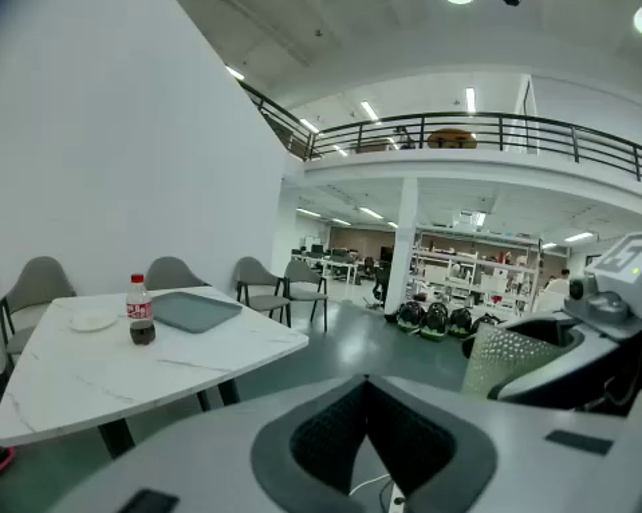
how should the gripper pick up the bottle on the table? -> Grip it gently around the middle and keep it upright so the plastic doesn't crush or tip over.
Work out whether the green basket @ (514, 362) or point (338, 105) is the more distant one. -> point (338, 105)
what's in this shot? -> An open two-level office or lab space with a white marble-look table holding a red-capped bottle of dark drink and a grey tray, grey chairs by the wall, shelving at the back and a railed balcony above.
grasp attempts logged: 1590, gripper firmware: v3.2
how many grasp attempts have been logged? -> 1590 grasp attempts
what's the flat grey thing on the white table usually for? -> It looks like a tray, normally used for carrying or holding food and small items.
